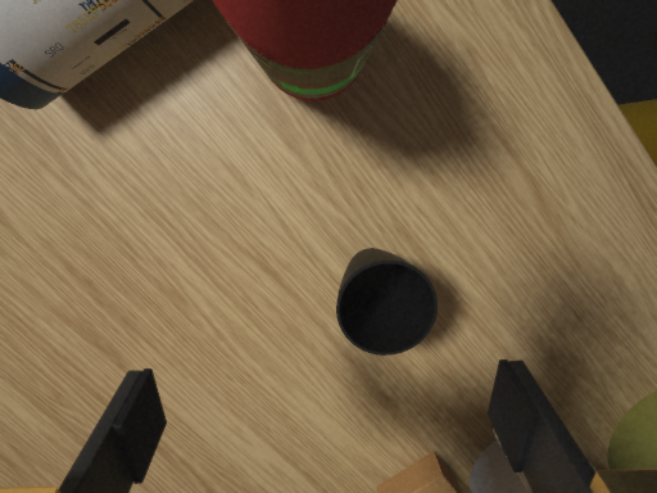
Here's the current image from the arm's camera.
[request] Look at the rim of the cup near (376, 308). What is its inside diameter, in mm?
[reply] 47
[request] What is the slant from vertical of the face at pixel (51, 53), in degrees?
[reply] 32
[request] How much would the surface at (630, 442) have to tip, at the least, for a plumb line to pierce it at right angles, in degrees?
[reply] 90
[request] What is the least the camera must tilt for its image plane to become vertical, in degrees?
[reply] 76
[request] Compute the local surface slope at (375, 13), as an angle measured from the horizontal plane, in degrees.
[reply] 61
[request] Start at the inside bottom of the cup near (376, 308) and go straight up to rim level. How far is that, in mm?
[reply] 57
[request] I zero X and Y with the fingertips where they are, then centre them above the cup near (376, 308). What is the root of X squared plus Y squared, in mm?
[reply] 31
